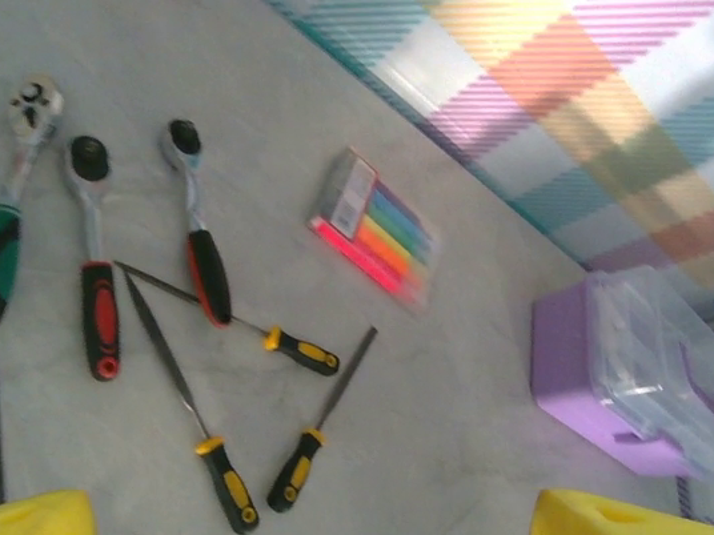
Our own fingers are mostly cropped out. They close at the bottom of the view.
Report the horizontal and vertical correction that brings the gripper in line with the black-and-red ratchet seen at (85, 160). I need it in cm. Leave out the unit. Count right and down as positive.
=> (-13, -2)
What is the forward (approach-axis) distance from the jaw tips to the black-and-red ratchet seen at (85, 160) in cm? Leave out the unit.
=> 25
